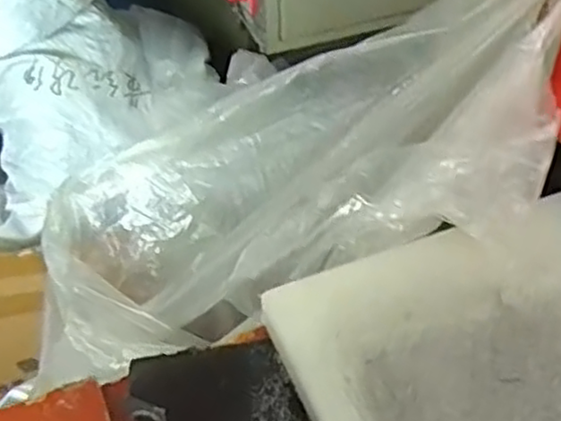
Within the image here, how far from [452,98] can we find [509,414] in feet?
0.913

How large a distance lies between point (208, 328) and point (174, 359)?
0.228 metres

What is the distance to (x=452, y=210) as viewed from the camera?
1.862 ft

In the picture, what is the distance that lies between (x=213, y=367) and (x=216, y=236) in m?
0.277

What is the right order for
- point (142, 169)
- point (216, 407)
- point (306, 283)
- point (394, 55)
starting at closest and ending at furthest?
point (216, 407), point (306, 283), point (394, 55), point (142, 169)

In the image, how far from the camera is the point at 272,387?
54.9 centimetres

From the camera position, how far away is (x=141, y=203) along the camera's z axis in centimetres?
79.6

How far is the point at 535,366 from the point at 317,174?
0.981ft

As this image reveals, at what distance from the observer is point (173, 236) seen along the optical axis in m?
0.809

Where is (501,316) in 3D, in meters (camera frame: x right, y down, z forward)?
(0.176, 0.085, 0.547)

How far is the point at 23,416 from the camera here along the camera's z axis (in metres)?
0.507

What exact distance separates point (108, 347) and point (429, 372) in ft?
1.161

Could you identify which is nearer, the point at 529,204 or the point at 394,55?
the point at 529,204

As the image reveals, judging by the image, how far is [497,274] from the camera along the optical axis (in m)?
0.580

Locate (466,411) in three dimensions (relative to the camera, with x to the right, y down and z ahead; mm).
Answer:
(134, 145, 494)

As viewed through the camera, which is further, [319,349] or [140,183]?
[140,183]

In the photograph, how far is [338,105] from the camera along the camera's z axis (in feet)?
2.278

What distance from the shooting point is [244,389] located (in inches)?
21.30

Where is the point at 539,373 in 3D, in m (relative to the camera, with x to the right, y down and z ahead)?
(0.195, 0.122, 0.509)

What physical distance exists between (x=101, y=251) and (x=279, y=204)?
0.687 feet

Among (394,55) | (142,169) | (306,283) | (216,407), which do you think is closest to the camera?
(216,407)

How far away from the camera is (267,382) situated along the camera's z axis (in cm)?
55.0
